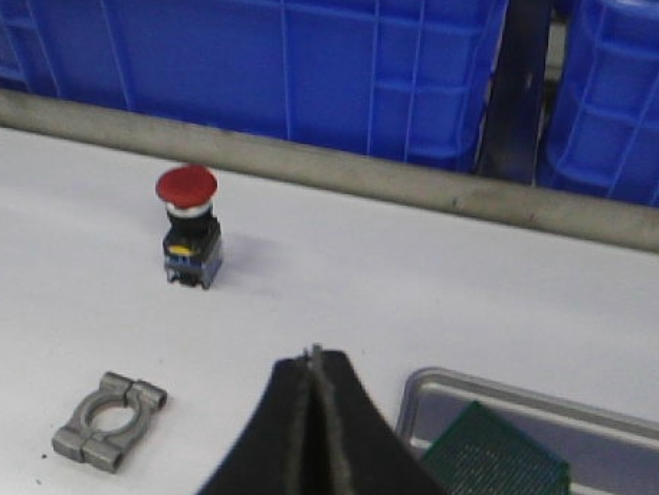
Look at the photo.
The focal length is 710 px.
1. Estimate the camera's range to the spot at 318,325. Answer in centimetres. Round it.
Estimated at 46 centimeters.
2. In terms of depth, which comes first from the camera: the spot at 72,193 or the spot at 360,433?
The nearer one is the spot at 360,433.
3. Distance of the spot at 170,164 from the lens? Answer in centimetres. Round it.
About 59 centimeters from the camera.
4. what is the distance from camera to the spot at 297,236 minus the distance to the spot at 543,425
Answer in centimetres. Round it.
It's 12 centimeters farther away.
5. What's the distance from my viewpoint to the spot at 363,310? Answer in centimetres. Round it.
That's 48 centimeters.
6. Based on this photo, what's the distance between the spot at 360,433 and the spot at 72,193? Answer in centimetres. Round it.
I'd say 51 centimeters.
